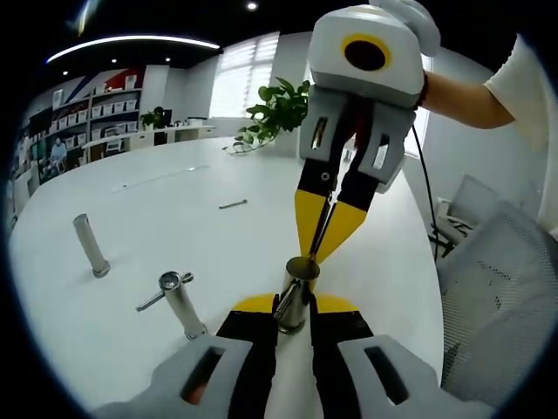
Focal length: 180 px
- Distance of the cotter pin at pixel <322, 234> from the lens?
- It's roughly 5.8 in from the lens.
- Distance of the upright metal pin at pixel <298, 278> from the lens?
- It's roughly 3.7 in from the lens.
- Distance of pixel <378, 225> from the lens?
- It's roughly 12.2 in from the lens.
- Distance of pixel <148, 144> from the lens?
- It's roughly 75.3 in from the lens.
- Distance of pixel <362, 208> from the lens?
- It's roughly 5.2 in from the lens.
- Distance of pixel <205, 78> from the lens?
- It's roughly 125.9 in from the lens.
